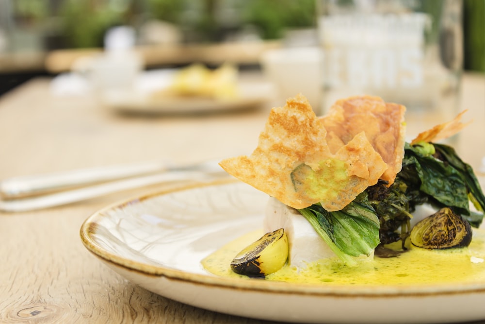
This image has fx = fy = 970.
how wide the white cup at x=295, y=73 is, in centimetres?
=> 9.0 cm.
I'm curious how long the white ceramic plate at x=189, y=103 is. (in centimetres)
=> 24.3 cm.
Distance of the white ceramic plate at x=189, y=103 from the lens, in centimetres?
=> 139.0 cm.
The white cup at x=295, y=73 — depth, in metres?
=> 1.343 m.
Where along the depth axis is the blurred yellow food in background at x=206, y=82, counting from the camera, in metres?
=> 1.434 m.
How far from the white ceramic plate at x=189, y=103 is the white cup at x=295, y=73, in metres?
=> 0.162 m.
